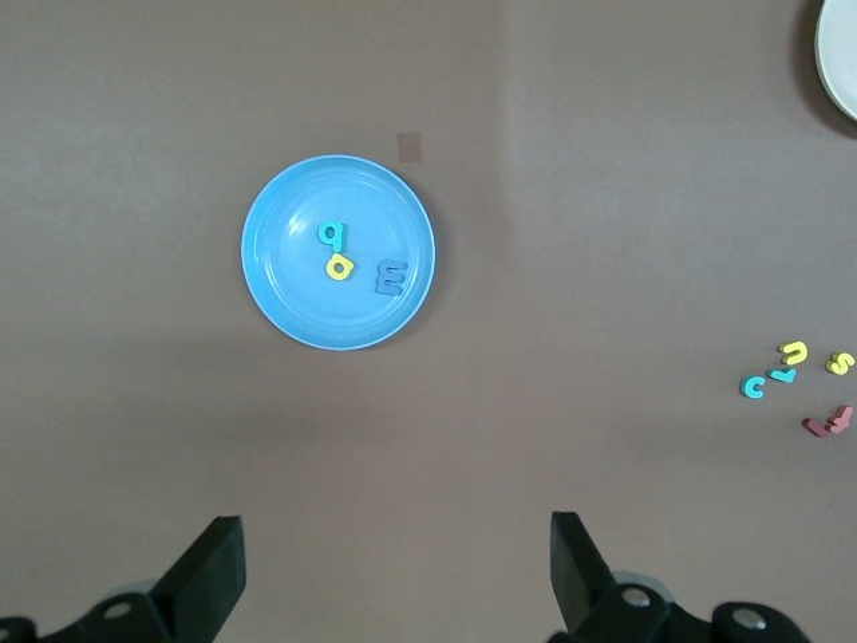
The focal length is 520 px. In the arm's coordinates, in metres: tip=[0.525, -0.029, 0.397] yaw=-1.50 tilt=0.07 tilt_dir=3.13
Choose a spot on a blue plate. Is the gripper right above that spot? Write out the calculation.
Blue plate: at (338, 241)
Going straight down, the gripper lands at: (425, 327)
Gap right in the picture ≈ -0.089 m
Gap up in the picture ≈ 0.094 m
Picture right, in the arm's axes = (cos(yaw), sin(yaw)) = (cos(-1.50), sin(-1.50)) = (0.071, -0.997)
Picture up, in the arm's axes = (-sin(yaw), cos(yaw)) = (0.997, 0.071)
Move = gap right * picture right + gap up * picture up = -0.089 * (0.071, -0.997) + 0.094 * (0.997, 0.071) = (0.087, 0.095) m
New position = tip + move = (0.525, -0.029) + (0.087, 0.095) = (0.612, 0.066) m
Distance to move = sqrt(0.087^2 + 0.095^2) = 0.129 m
Lined up (within 0.02 m)? 0.129 >= 0.02, so no
